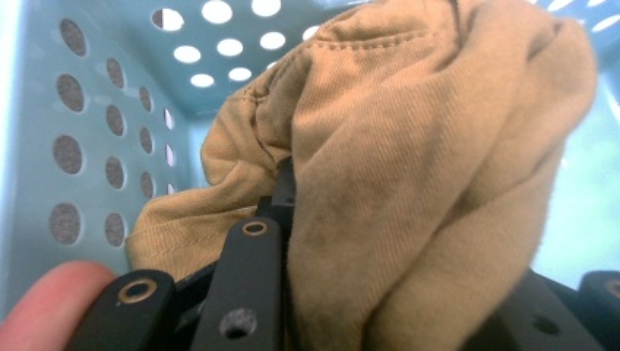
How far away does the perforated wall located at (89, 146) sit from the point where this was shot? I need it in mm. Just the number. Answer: 77
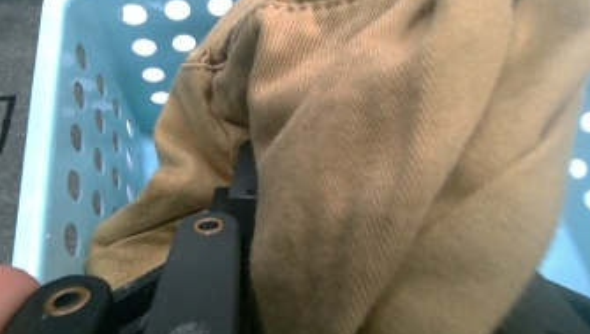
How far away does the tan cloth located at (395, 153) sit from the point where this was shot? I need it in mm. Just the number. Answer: 60
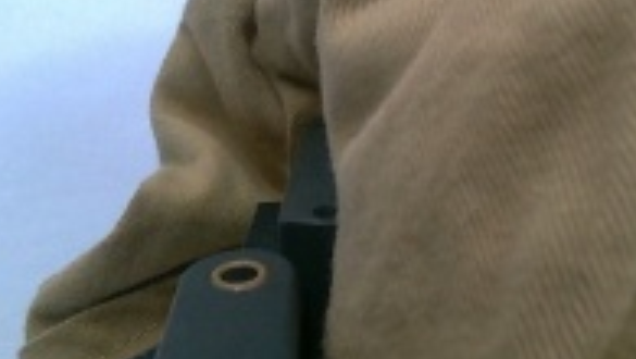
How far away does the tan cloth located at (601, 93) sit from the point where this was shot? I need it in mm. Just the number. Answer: 57
